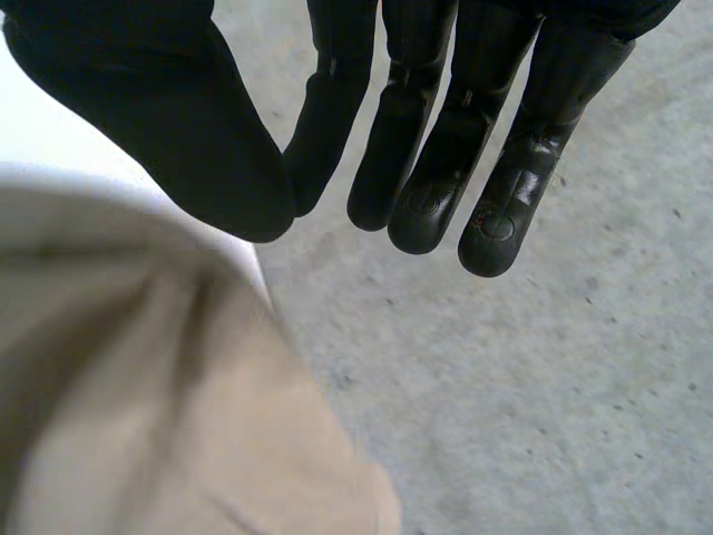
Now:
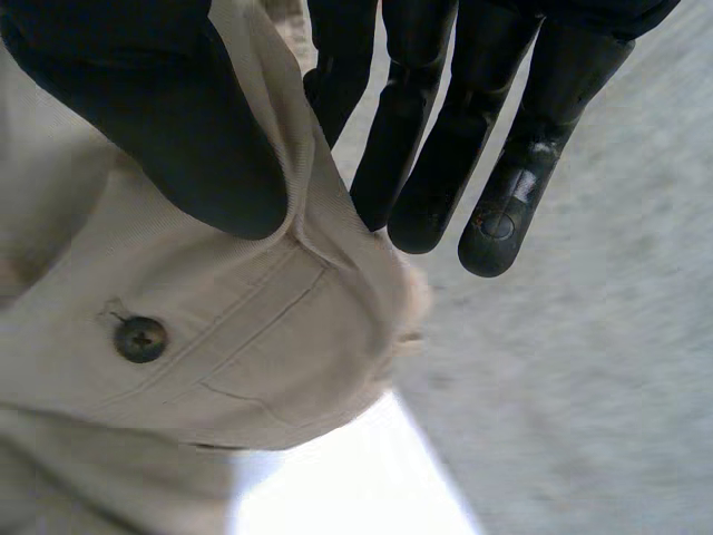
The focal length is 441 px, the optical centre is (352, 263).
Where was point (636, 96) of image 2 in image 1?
[619, 133]
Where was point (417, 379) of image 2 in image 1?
[320, 374]
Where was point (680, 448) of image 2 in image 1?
[571, 510]
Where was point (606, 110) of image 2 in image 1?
[586, 140]
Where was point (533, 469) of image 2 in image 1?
[415, 500]
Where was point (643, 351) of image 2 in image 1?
[560, 398]
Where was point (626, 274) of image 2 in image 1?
[564, 313]
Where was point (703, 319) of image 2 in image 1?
[628, 378]
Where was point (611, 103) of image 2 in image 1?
[592, 134]
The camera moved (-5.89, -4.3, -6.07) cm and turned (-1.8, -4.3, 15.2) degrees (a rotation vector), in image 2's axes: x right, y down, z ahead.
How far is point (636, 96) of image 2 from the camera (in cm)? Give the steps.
In image 1: (619, 133)
Lens distortion: small
Without the rotation = (619, 133) rotated by (1.8, 4.3, -15.2) degrees = (621, 37)
Parallax in y = 37 - 96 = -59 px
Pixels from centre = 37 - 263 = -226 px
Depth = (focal length * move down - pixels from centre * move ahead) / parallax = (441 * (-4.3) - (-226) * (-6.07)) / (-59) = (-1896.3 - 1371.82) / (-59) = -3268.12 / (-59) = 55.4 cm
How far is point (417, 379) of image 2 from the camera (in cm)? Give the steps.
In image 1: (320, 374)
Lens distortion: small
Without the rotation = (320, 374) rotated by (1.8, 4.3, -15.2) degrees = (381, 360)
Parallax in x = 381 - 417 = -36 px
Pixels from centre = 381 - 352 = 29 px
Depth = (focal length * move right - pixels from centre * move ahead) / parallax = (441 * (-5.89) - 29 * (-6.07)) / (-36) = (-2597.49 - (-176.03)) / (-36) = -2421.46 / (-36) = 67.3 cm
